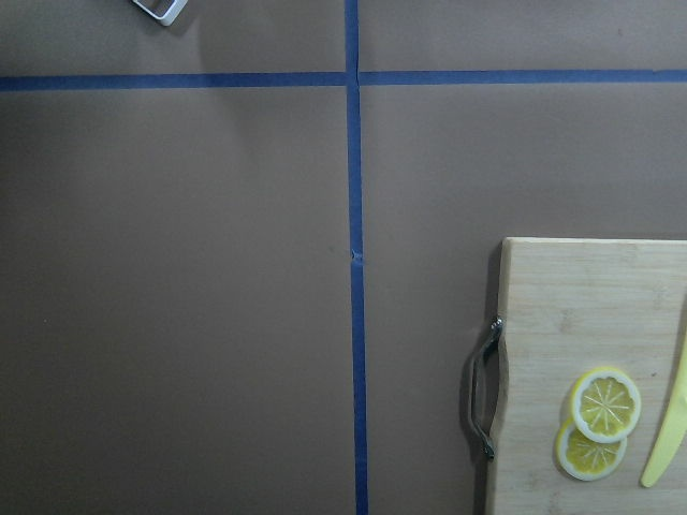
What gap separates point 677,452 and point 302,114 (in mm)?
412

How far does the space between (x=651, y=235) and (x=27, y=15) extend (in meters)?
0.506

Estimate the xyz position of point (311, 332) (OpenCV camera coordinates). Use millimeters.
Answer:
(-26, 57, 399)

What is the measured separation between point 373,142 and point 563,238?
167 millimetres

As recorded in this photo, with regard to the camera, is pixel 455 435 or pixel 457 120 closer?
pixel 457 120

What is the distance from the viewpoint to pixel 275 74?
1.232 feet

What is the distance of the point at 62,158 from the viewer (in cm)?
37.4

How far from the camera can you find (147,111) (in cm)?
37.3

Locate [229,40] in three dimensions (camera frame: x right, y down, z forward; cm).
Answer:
(-8.5, -16.4, 37.1)

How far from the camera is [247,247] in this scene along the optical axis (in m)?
0.389

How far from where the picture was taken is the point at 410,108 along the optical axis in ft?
1.258

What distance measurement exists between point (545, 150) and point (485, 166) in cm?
4.9

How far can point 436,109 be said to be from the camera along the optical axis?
0.385m

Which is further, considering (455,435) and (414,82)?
(455,435)

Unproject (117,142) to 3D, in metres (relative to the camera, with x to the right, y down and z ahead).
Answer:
(-0.170, -0.089, 0.375)

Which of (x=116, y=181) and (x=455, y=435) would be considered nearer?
(x=116, y=181)

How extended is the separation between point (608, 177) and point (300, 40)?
263 millimetres

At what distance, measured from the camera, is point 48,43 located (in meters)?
0.364

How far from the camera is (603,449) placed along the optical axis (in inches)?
15.95

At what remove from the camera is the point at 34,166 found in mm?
373

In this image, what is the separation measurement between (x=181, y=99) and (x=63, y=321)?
19.4 cm
